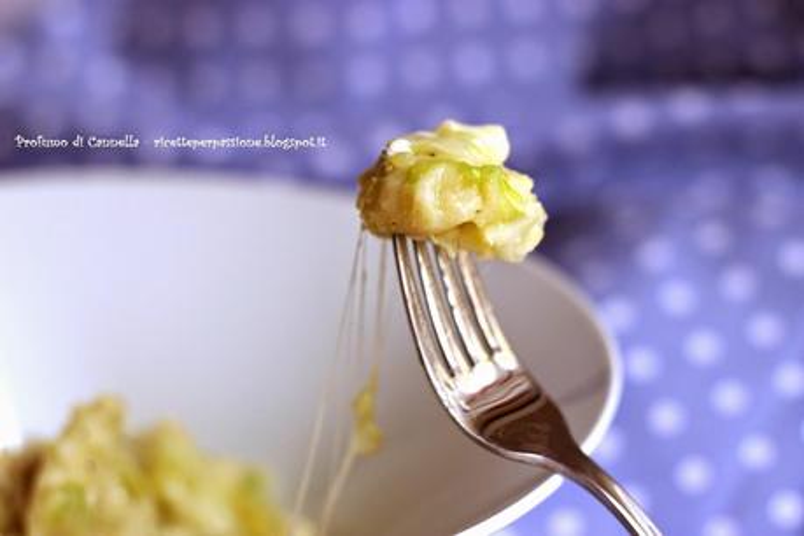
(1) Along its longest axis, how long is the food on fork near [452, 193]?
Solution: 4.6 centimeters
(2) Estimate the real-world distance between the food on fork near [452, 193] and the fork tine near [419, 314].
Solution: 4.1 centimeters
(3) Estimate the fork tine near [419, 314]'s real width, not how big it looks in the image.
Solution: 0.5 centimeters
